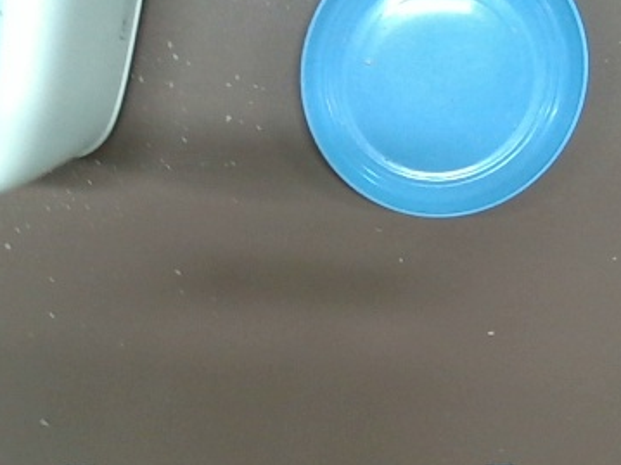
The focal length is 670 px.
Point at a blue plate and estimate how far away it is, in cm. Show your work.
Location: (445, 56)
Edges: (301, 70), (587, 70)
Apparent size = 587 - 301 = 286 px
True size ≈ 19.8 cm
Depth = focal length · true size / apparent size = 670 · 19.8 / 286 = 46.4 cm
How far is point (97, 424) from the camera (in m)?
0.565
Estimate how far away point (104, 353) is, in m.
0.546
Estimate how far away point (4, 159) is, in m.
0.334
